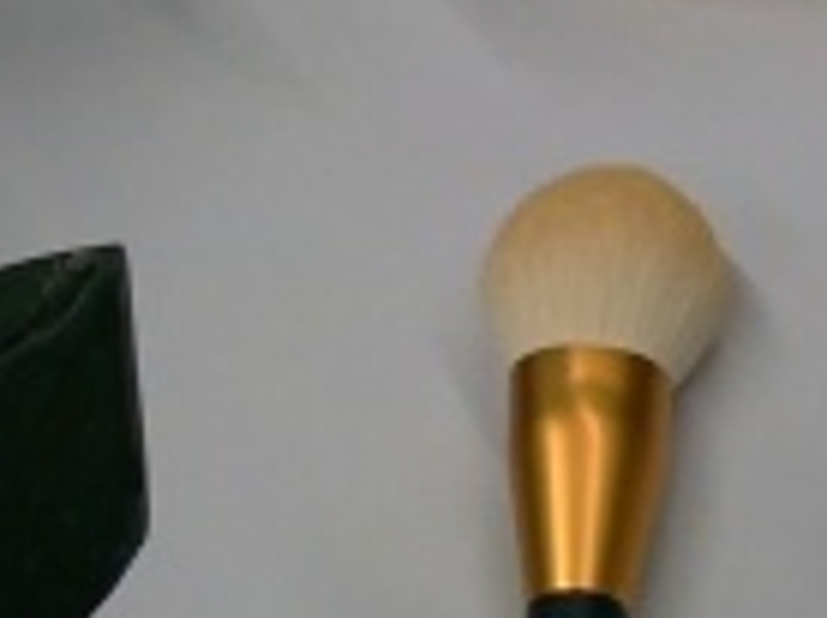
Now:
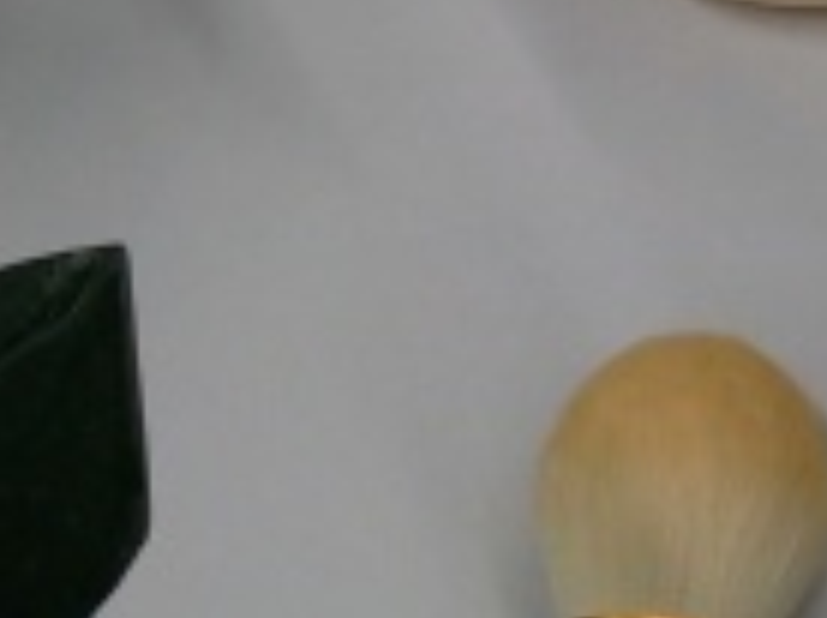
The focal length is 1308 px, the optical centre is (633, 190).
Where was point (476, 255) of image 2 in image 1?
[423, 157]
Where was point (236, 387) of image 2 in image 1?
[225, 259]
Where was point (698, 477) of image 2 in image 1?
[611, 245]
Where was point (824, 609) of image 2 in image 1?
[721, 375]
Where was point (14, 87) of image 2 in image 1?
[17, 64]
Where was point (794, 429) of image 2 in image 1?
[686, 219]
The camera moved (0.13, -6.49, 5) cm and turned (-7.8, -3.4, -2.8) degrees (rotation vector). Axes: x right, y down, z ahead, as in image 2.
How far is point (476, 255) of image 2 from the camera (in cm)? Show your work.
Same point in image 1: (423, 157)
Lens distortion: small
Without the rotation = (423, 157) rotated by (7.8, 3.4, 2.8) degrees = (506, -30)
Parallax in y = -30 - 255 = -285 px
Pixels from centre = -30 - 190 = -220 px
Depth = (focal length * move down - pixels from centre * move ahead) / parallax = (1308 * (-6.49) - (-220) * 5) / (-285) = (-8488.92 - (-1100)) / (-285) = -7388.92 / (-285) = 25.9 cm
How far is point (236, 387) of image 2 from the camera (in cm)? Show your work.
Same point in image 1: (225, 259)
Lens distortion: small
Without the rotation = (225, 259) rotated by (7.8, 3.4, 2.8) degrees = (309, 63)
Parallax in y = 63 - 387 = -324 px
Pixels from centre = 63 - 190 = -127 px
Depth = (focal length * move down - pixels from centre * move ahead) / parallax = (1308 * (-6.49) - (-127) * 5) / (-324) = (-8488.92 - (-635)) / (-324) = -7853.92 / (-324) = 24.2 cm
